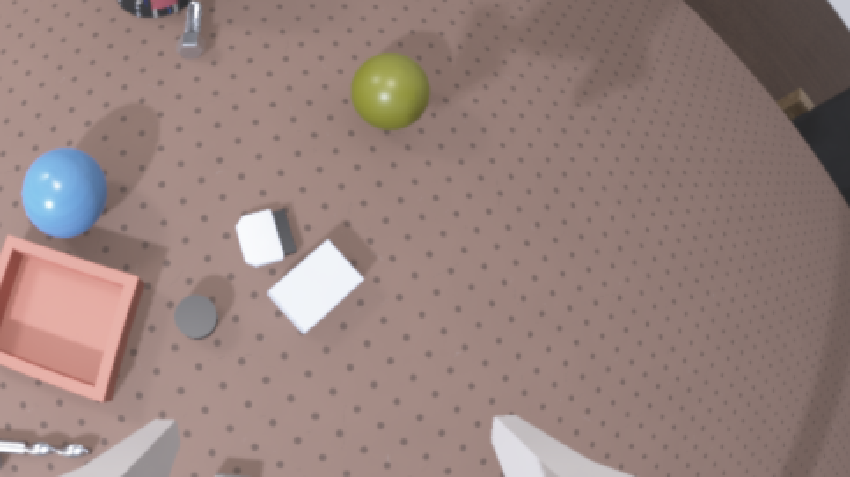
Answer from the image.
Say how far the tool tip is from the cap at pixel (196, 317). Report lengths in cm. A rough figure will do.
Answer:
19 cm
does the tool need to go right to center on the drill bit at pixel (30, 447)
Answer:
no
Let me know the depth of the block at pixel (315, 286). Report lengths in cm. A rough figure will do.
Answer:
32 cm
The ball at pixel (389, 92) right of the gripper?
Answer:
yes
